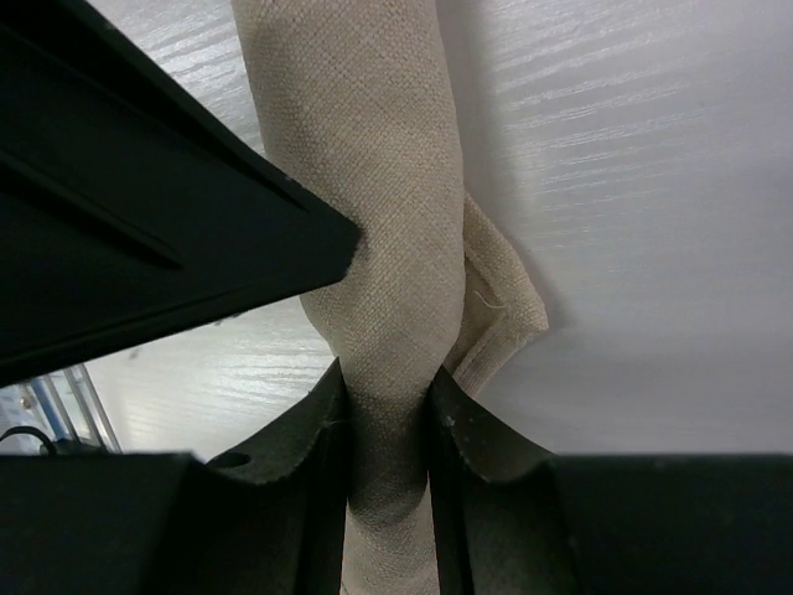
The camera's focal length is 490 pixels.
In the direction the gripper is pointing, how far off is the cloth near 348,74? Estimated 0.016 meters.
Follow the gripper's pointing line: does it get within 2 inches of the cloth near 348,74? no
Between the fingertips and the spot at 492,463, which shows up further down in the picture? The spot at 492,463 is further down in the picture.
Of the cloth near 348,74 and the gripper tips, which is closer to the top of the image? The cloth near 348,74 is nearer the top of the image than the gripper tips.
